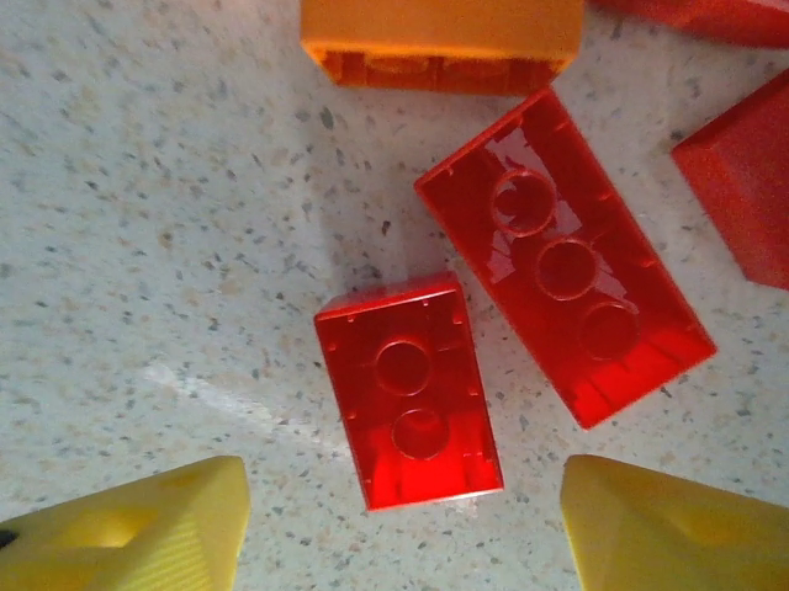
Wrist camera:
Nudge the orange brick at pixel <441, 43> a little leftward in the picture: are the longer red brick at pixel <565, 256> and the orange brick at pixel <441, 43> then further apart or closer together?

Further apart.

In photo terms, if a rope tied to the longer red brick at pixel <565, 256> is pulled leftwards, does the longer red brick at pixel <565, 256> move away from the centre or toward the centre?

Toward the centre.

